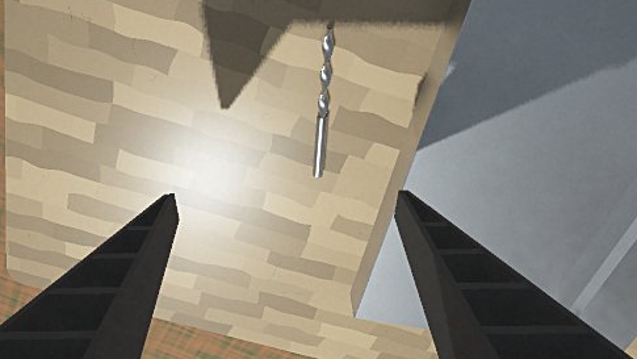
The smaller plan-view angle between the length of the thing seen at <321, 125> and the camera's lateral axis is 86°.
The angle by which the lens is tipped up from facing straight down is 32°.
